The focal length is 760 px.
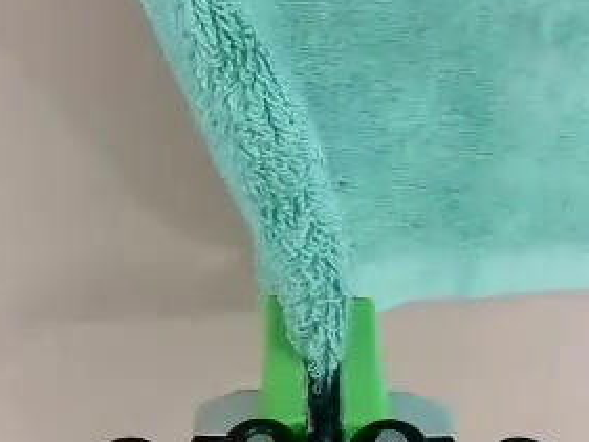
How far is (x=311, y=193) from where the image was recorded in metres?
0.130

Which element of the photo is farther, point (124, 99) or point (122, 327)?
point (122, 327)

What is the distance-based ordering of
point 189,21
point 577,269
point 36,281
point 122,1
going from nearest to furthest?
1. point 189,21
2. point 122,1
3. point 36,281
4. point 577,269

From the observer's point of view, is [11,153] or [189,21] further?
[11,153]

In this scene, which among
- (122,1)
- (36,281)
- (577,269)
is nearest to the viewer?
(122,1)

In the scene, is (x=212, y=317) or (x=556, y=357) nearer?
(x=212, y=317)

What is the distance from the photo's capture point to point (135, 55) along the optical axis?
19.7 centimetres

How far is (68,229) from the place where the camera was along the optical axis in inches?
8.40

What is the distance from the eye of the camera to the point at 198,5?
0.119 metres

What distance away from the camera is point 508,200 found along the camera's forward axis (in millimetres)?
237

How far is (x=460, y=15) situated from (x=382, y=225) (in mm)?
68

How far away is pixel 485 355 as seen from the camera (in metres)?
0.262

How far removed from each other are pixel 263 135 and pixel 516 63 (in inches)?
4.83

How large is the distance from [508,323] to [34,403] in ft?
0.537

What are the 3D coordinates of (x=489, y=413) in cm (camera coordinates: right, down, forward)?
(7.3, 7.4, 27.5)

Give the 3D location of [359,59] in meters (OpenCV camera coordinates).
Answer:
(0.018, -0.045, 0.209)

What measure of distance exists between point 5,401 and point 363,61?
6.18 inches

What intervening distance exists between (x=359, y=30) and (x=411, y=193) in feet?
0.176

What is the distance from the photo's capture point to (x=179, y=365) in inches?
9.41

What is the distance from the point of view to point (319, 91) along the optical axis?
211mm

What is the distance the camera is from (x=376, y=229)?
0.232 m

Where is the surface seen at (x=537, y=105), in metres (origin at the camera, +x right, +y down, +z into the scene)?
(0.076, -0.035, 0.226)

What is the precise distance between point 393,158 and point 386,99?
18mm
